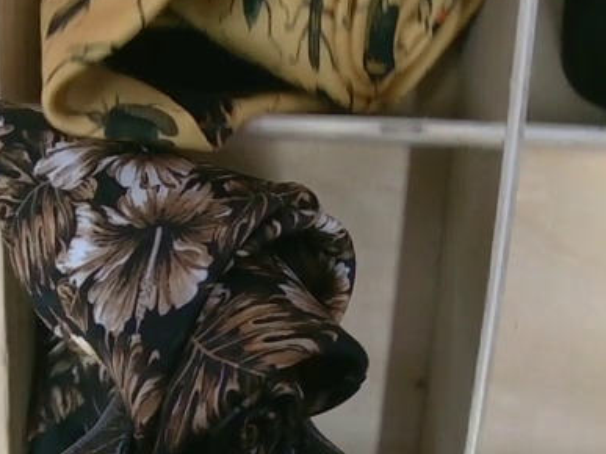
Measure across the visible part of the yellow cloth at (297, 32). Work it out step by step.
Actual size ≈ 9.3 cm
Edges: (41, 32), (461, 32)
Size in the image = 461 − 41 = 420 px
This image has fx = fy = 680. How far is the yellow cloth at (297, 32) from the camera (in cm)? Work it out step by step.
Depth = focal length × actual size / size in the image = 680 × 9.3 / 420 = 15.1 cm
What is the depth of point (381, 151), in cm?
18.2
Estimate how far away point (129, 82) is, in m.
0.128
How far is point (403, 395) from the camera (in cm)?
19.5
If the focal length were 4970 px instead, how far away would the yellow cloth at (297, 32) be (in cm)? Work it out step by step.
Depth = focal length × actual size / size in the image = 4970 × 9.3 / 420 = 110.0 cm
